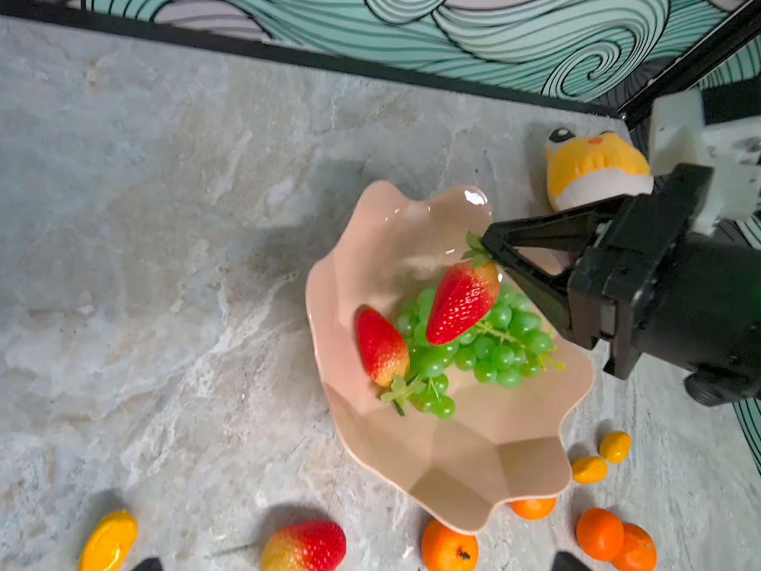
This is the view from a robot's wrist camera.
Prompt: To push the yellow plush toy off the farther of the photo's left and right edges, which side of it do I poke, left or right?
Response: right

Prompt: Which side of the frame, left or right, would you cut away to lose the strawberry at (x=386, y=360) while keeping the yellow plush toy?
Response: left

